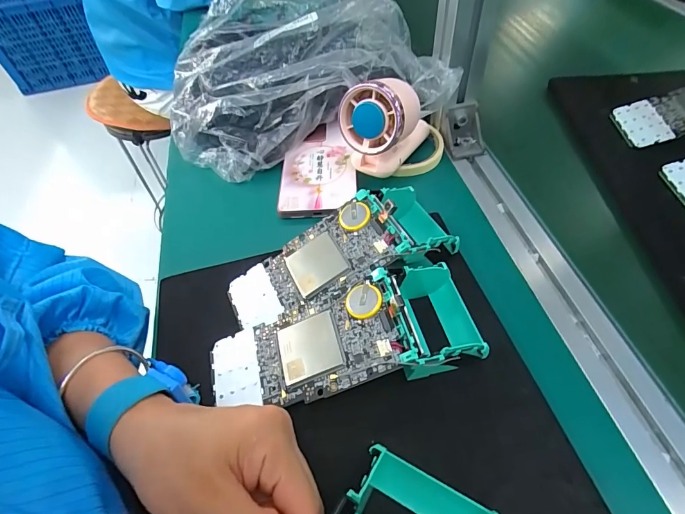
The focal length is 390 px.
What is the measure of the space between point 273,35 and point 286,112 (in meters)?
0.14

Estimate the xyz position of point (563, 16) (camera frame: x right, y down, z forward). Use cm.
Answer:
(56.9, -62.1, 100.1)

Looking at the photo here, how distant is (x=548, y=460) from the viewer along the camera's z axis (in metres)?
0.22

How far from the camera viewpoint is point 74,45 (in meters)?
1.90

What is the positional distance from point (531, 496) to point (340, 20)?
1.566 feet

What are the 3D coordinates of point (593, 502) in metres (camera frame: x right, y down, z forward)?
(0.136, 0.133, 0.210)

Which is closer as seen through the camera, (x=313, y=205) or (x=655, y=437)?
(x=655, y=437)

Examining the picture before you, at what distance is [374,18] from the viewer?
45.0 cm

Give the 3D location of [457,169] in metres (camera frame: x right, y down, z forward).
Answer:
(0.117, -0.090, 0.397)

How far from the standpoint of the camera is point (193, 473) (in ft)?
0.58

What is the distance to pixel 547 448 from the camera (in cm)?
22.6

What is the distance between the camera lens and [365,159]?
36.7 centimetres

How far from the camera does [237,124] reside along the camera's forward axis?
1.324 ft

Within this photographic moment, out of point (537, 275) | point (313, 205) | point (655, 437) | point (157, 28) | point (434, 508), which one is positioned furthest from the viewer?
point (157, 28)

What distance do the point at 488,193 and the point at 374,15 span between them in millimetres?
246

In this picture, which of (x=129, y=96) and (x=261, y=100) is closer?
(x=261, y=100)

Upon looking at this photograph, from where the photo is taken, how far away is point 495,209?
0.37 m

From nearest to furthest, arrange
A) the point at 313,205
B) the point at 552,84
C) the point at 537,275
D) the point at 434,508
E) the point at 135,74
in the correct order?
the point at 434,508
the point at 537,275
the point at 313,205
the point at 552,84
the point at 135,74

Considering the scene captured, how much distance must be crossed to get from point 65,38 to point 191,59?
1940 mm

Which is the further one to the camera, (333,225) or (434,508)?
(333,225)

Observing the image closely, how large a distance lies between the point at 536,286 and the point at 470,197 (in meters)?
0.10

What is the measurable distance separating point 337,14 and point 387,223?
0.31 m

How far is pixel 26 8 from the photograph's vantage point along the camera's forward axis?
5.808ft
